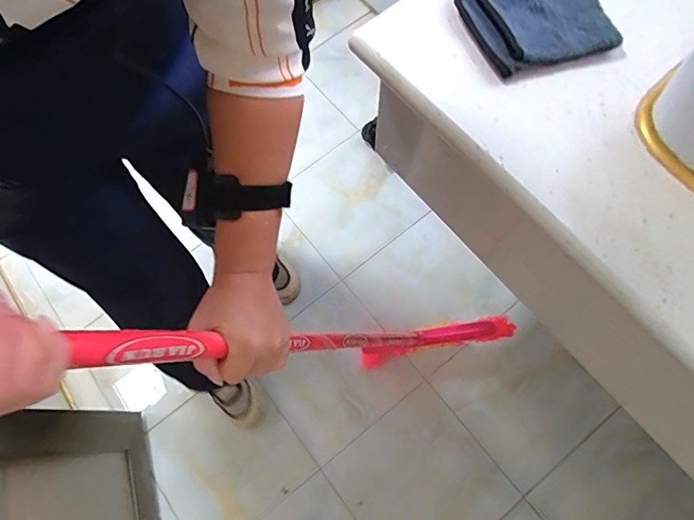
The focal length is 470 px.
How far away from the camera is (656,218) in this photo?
35.7cm

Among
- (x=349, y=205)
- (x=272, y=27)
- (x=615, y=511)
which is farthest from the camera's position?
(x=349, y=205)

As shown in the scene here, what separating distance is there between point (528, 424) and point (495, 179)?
0.758 metres

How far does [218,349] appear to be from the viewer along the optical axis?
0.372 m

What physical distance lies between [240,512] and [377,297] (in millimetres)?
566

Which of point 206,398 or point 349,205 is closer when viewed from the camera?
point 206,398

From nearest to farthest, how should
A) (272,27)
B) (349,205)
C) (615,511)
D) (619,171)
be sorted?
(272,27)
(619,171)
(615,511)
(349,205)

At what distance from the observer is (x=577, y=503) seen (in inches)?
36.71

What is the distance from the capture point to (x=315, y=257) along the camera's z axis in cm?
113.5

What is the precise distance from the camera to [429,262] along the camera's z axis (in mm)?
1117

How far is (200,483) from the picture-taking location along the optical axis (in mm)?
989

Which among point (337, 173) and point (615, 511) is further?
point (337, 173)

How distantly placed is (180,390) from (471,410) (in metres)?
0.643

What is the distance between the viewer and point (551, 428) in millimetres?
956

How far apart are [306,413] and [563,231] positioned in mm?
802

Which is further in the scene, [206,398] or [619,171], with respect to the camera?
[206,398]

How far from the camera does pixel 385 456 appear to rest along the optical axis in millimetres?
1001

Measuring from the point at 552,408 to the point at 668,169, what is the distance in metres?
0.715

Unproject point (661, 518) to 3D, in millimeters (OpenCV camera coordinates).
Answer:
(579, 477, 888)

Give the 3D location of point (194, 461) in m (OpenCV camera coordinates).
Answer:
(-0.334, 0.437, 1.003)

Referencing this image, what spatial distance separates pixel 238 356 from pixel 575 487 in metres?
0.856

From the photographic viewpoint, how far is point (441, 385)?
1.034m

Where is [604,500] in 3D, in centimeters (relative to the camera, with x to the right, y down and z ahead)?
(49.3, 46.2, 91.9)
